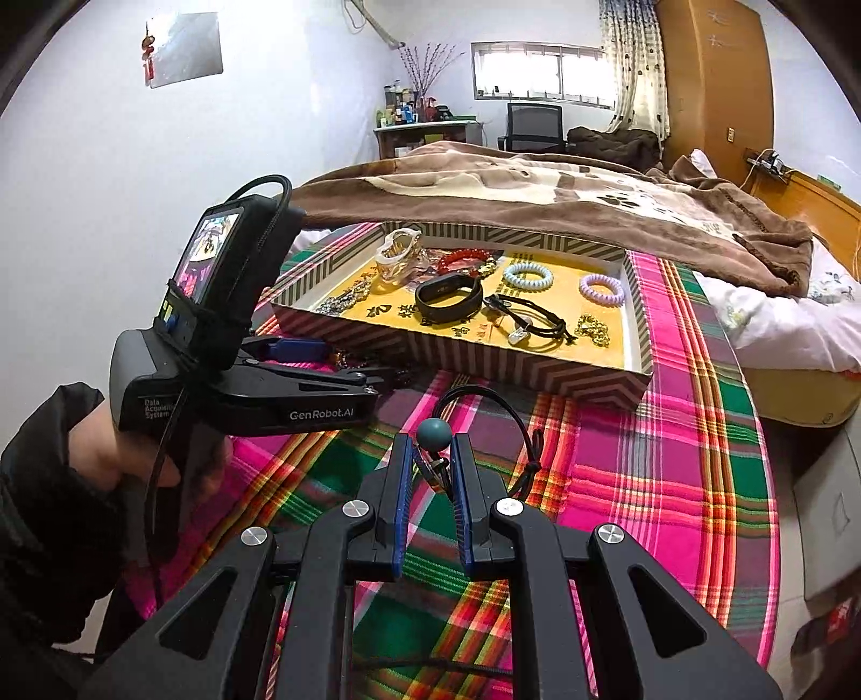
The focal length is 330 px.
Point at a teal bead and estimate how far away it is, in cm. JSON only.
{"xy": [435, 433], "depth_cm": 11.7}
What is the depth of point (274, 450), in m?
0.202
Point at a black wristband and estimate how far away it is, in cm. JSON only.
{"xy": [431, 290], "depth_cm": 31.2}
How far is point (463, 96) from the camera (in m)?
2.026
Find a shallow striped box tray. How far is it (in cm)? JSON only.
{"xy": [309, 278], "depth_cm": 33.4}
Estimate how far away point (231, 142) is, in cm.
109.2
